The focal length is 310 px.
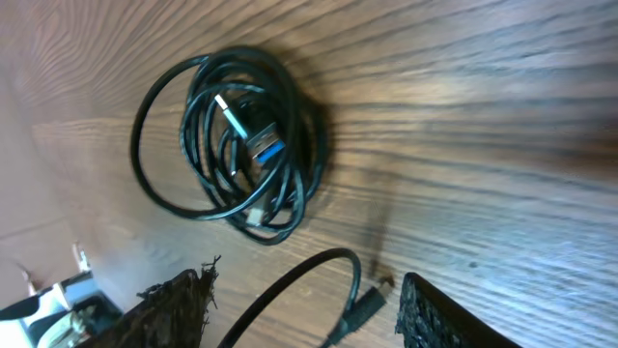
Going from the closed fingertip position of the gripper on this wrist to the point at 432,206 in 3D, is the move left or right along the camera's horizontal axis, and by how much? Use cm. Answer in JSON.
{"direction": "right", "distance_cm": 5.5}

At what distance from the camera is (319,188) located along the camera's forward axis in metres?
0.174

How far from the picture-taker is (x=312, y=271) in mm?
204

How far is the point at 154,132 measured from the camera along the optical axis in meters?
0.288

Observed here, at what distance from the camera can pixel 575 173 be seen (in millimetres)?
99

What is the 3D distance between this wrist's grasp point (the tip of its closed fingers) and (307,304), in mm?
136

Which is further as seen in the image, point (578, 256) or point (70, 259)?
point (70, 259)

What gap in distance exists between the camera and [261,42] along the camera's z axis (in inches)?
6.59

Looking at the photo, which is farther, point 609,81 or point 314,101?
point 314,101

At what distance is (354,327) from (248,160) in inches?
4.62

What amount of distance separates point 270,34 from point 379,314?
16.4 centimetres

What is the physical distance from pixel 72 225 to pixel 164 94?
700 mm

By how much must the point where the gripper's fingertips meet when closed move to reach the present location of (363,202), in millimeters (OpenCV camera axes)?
(29, -20, 63)

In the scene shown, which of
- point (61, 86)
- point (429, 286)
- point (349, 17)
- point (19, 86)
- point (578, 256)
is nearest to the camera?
point (429, 286)

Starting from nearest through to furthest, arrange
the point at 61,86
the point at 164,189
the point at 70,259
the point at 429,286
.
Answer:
the point at 429,286
the point at 164,189
the point at 61,86
the point at 70,259

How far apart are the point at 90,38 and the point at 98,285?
705mm

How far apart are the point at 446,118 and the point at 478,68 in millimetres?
20

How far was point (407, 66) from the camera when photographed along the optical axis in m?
0.122

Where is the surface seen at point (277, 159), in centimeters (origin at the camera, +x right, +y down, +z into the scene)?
(-1.2, -0.5, 13.0)

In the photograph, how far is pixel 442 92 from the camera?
117 millimetres

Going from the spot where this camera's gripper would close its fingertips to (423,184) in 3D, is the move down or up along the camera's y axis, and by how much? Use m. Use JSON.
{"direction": "up", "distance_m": 0.030}

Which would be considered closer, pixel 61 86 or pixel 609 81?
pixel 609 81

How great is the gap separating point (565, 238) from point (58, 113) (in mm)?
633

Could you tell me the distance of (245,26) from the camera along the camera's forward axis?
0.171 metres

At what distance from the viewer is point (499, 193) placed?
11.6 cm

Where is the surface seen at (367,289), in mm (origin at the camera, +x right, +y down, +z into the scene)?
(35, 66, 176)

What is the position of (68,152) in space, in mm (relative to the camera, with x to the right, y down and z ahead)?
(-410, -35, 534)
